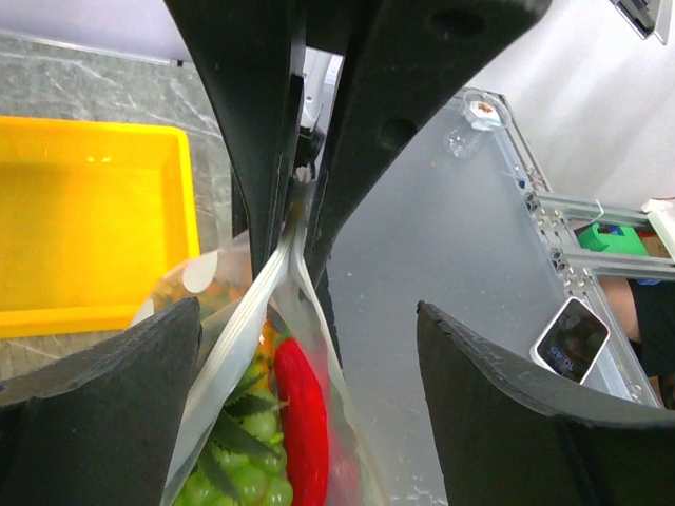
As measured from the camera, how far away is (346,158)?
10.2 cm

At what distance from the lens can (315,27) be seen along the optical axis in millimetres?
89

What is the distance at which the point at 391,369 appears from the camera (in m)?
0.531

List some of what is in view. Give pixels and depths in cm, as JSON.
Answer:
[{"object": "yellow tray", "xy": [29, 211], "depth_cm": 49.0}]

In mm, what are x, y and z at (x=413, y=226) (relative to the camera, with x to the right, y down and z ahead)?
(112, -40, 677)

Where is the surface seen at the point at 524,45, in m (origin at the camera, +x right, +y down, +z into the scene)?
(0.418, -0.463, 1.024)

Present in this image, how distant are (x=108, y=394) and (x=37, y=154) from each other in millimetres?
543

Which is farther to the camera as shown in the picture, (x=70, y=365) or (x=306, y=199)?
(x=306, y=199)

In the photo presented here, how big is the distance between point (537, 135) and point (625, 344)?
735 millimetres

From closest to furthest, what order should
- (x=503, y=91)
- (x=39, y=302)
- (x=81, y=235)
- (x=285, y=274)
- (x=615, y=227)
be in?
(x=285, y=274) → (x=39, y=302) → (x=81, y=235) → (x=615, y=227) → (x=503, y=91)

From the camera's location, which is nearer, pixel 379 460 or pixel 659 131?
pixel 379 460

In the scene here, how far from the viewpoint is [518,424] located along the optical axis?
0.071 m

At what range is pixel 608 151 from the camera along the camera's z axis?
1.358 meters

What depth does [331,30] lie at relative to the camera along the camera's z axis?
3.52 inches

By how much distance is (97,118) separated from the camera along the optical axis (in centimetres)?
59.5

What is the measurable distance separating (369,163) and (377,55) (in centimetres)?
3.2

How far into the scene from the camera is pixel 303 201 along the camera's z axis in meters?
0.126

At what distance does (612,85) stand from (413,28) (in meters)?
1.344
